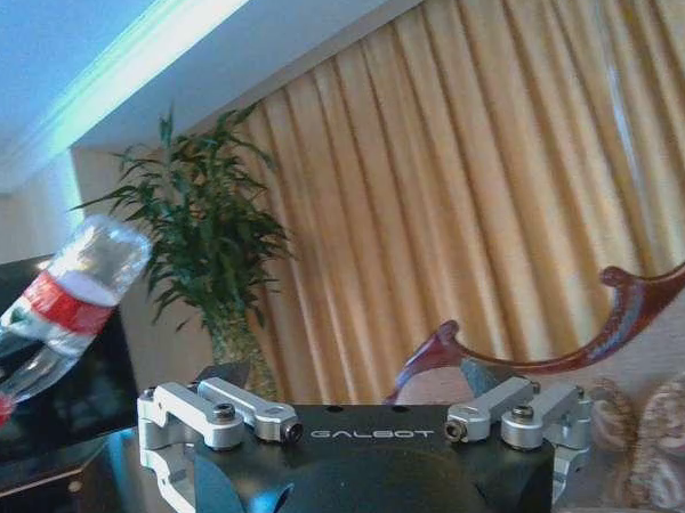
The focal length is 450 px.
Query: The surface at x=275, y=179: less than 6 m from camera? Yes or no?
Result: yes
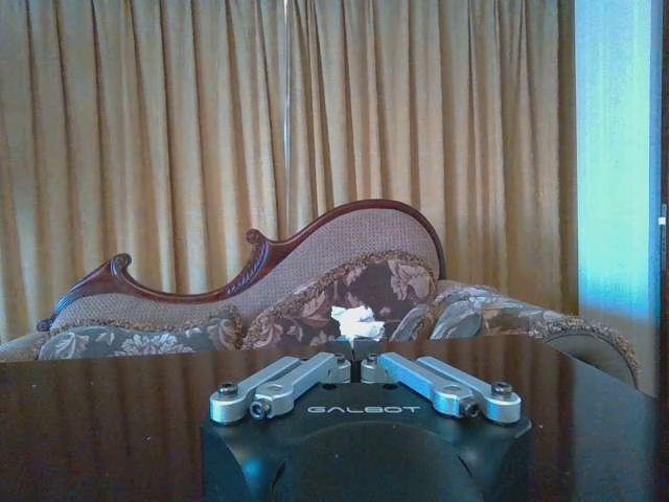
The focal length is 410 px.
Query: The surface at x=491, y=54: less than 5.5 m from camera? Yes or no?
Result: yes
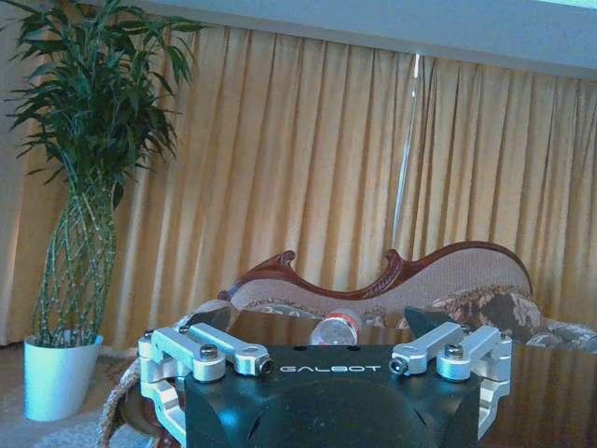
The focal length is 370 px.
Query: The bottle at x=334, y=329: less than 0.4 m from camera? Yes or no?
Result: no
